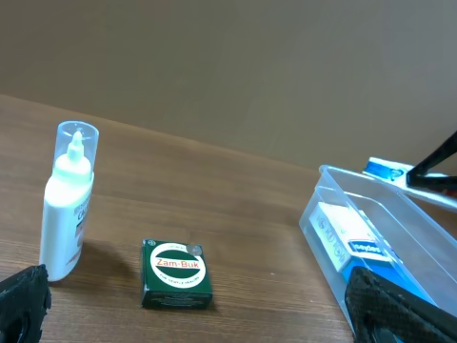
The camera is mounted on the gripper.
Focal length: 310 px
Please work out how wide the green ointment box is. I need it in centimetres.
6.3 cm
